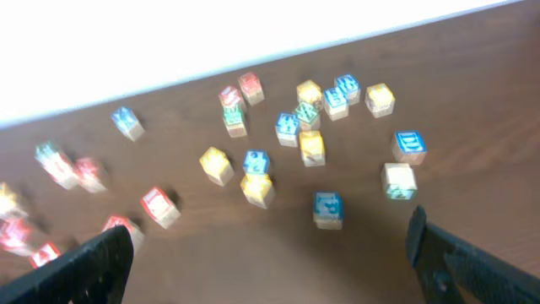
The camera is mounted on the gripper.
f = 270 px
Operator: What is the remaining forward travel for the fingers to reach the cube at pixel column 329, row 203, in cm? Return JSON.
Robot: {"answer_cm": 20.6}
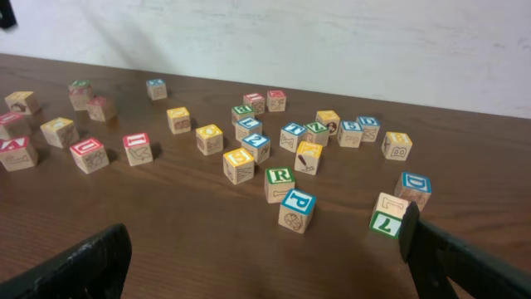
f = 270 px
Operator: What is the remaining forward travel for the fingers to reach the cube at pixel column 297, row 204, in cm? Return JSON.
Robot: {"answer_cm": 15.7}
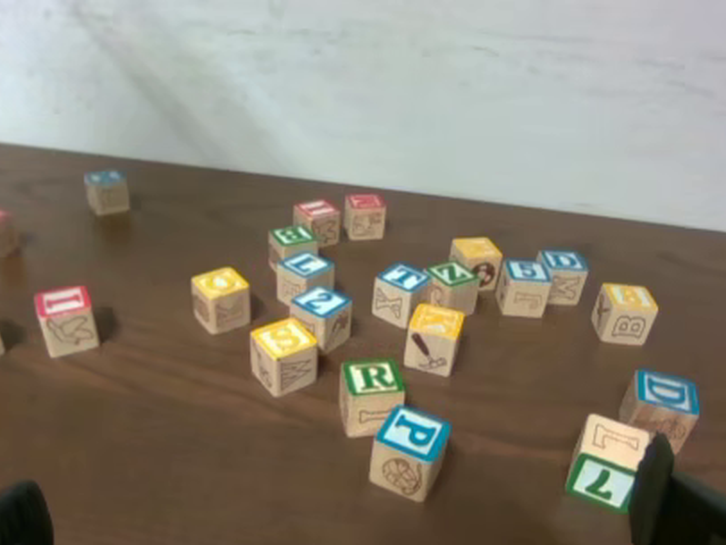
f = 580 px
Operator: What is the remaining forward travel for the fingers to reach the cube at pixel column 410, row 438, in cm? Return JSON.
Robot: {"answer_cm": 15.8}
